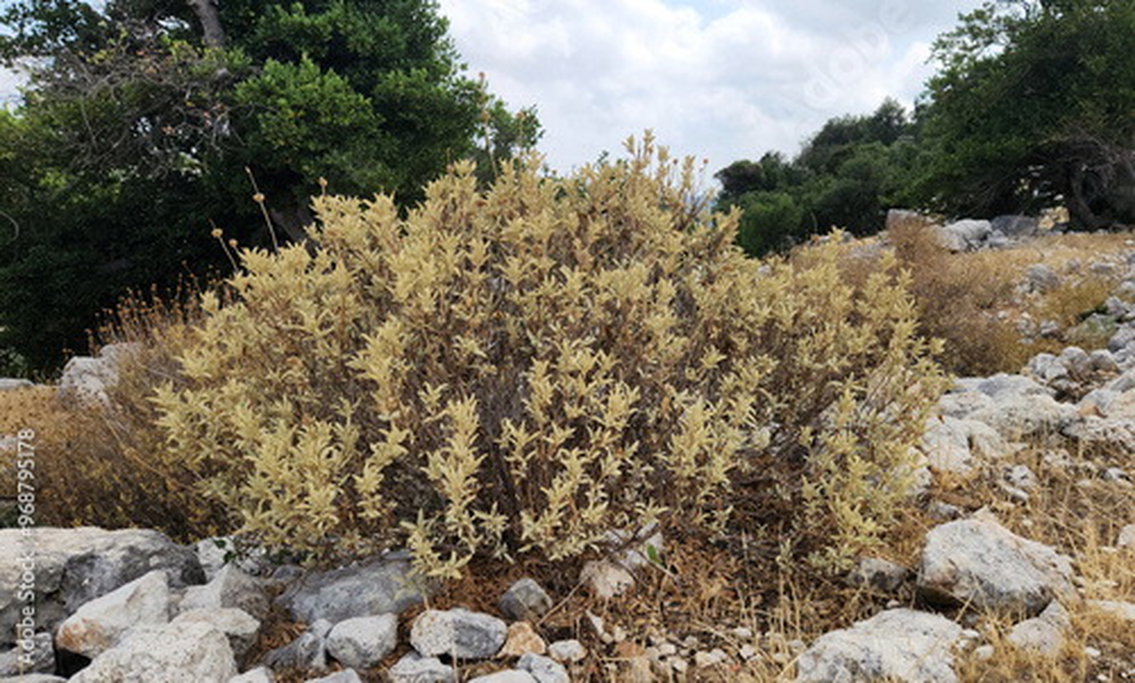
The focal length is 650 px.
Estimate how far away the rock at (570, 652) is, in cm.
237.7
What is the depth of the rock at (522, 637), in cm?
236.1
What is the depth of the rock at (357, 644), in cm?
232.0
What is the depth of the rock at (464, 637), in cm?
233.0
